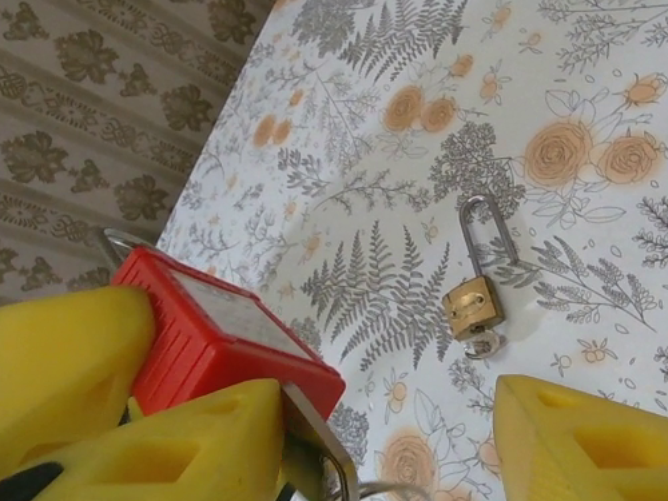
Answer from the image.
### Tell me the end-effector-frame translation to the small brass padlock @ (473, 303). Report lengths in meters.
0.05 meters to the right, 0.10 meters down and 0.16 meters forward

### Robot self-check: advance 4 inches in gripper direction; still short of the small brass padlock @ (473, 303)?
Yes

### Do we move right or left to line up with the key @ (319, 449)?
Left

